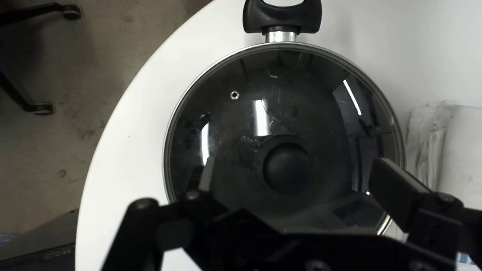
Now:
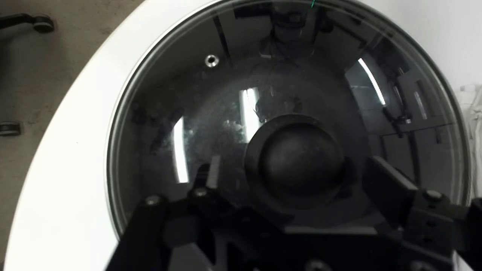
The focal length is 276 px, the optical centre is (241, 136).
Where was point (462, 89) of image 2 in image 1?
[427, 105]
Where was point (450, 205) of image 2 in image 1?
on the gripper
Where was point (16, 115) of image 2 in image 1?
[49, 96]
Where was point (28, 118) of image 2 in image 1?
[59, 99]
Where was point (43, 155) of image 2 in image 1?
[103, 144]
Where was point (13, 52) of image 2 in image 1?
[44, 37]
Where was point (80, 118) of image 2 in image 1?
[131, 118]
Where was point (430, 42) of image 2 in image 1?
[406, 66]
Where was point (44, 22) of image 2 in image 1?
[72, 10]
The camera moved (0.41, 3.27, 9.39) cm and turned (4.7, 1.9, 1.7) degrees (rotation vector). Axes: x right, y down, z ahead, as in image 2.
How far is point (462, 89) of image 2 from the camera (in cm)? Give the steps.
Same point in image 1: (427, 105)
Lens distortion: small
Without the rotation = (427, 105) rotated by (-4.7, -1.9, -1.7) degrees = (412, 123)
Parallax in x = 412 − 462 = -50 px
Pixels from centre = 412 − 241 = 171 px
Depth = (focal length × move right − pixels from centre × move ahead) ÷ parallax = (276 × 0.41 − 171 × 9.39) ÷ (-50) = (113.16 − 1605.69) ÷ (-50) = -1492.53 ÷ (-50) = 29.9 cm
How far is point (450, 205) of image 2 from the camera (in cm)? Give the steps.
Same point in image 1: it moves with the camera, so can't triangulate
Depth ≈ 12.0 cm
